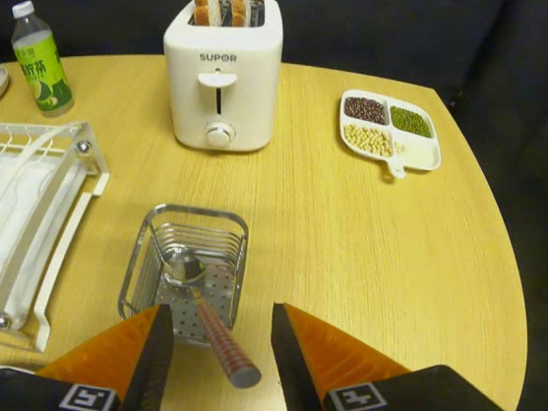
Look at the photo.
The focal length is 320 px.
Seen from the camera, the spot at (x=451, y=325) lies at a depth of 278 millimeters.
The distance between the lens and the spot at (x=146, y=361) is 90 millimeters.
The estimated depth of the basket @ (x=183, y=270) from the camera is 263 millimeters.
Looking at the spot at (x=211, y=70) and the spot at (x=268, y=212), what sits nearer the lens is the spot at (x=211, y=70).
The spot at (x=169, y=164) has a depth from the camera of 360 millimeters.
